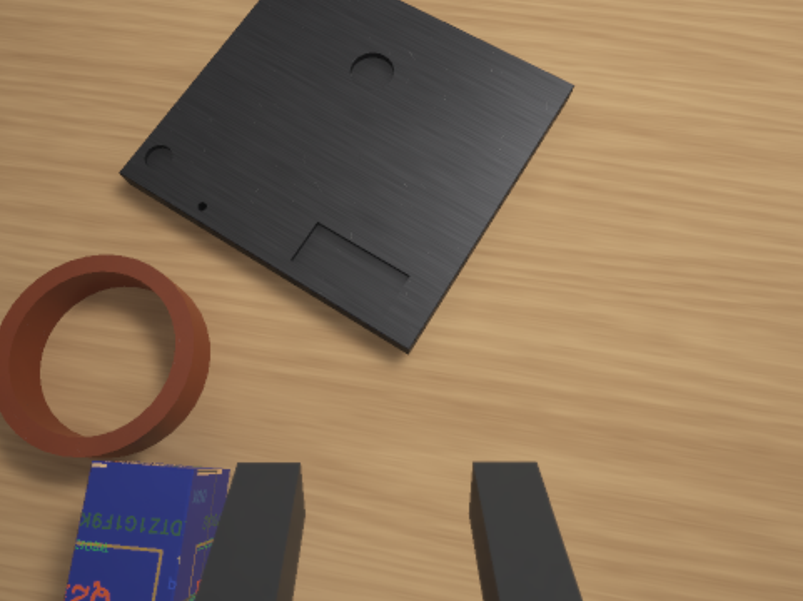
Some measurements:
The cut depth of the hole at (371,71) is 4 mm.
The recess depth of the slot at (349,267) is 3 mm.
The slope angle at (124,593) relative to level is 0°.
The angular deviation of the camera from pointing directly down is 16°.
